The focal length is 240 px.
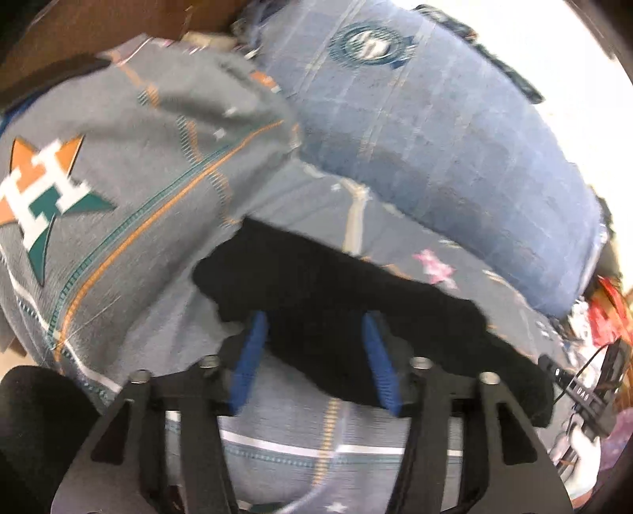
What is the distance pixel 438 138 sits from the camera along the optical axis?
39.4 cm

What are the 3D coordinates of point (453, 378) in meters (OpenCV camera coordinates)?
(0.048, 0.041, 0.066)

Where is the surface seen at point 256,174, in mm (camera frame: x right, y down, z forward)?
(-73, -108, 292)

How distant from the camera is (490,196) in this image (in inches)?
16.74

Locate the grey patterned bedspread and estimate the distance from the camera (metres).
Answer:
(158, 166), 0.156 metres

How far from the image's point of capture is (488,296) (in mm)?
361

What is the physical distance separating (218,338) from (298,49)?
1.650 ft

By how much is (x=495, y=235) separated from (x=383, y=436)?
1.727ft

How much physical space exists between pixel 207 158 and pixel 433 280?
1.049ft

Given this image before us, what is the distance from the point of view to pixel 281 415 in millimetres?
144

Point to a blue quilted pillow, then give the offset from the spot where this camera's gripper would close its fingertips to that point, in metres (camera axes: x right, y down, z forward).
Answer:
[435, 131], offset (0.240, -0.287, 0.258)

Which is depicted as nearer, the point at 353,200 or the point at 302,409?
the point at 302,409

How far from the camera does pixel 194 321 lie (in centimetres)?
16.6

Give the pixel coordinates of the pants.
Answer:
(356, 312)

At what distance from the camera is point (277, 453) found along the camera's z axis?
12.4 cm

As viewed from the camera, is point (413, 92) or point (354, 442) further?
point (413, 92)

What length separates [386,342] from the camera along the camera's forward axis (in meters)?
0.089

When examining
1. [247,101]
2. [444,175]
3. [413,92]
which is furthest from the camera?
[444,175]

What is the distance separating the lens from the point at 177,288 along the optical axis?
17.8cm

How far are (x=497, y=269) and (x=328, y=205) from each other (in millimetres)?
494
